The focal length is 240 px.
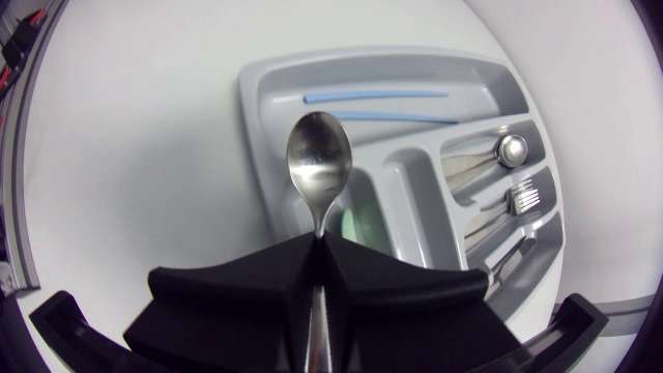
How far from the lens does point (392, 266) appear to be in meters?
0.06

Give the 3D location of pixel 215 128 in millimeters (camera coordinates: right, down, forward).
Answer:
(-84, -36, 171)

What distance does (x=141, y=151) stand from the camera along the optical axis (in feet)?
0.49

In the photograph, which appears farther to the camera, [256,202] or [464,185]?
[464,185]

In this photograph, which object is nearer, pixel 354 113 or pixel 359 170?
pixel 359 170

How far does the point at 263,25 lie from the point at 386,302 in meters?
0.26

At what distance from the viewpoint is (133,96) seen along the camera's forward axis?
15.6 centimetres

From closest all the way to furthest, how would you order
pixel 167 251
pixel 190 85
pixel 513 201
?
1. pixel 167 251
2. pixel 190 85
3. pixel 513 201

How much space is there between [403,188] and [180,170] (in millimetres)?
176

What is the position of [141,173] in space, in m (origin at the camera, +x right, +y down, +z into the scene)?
(-0.143, -0.001, 0.147)

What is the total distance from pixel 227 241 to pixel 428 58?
0.779 ft

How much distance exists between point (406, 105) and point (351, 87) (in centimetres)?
6.2

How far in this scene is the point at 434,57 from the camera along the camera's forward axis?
7.58 inches

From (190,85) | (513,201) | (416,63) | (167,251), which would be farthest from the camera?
(513,201)

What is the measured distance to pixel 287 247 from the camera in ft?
0.25

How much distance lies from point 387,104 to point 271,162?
13.5 cm

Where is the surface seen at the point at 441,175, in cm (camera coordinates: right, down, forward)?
(8.7, 0.1, 15.6)

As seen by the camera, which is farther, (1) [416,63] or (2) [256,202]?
(1) [416,63]

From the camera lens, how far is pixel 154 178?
149 millimetres

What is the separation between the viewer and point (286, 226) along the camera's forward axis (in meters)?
0.14

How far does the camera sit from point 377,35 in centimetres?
24.4

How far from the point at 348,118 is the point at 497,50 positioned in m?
0.45

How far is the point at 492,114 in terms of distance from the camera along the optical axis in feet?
0.88
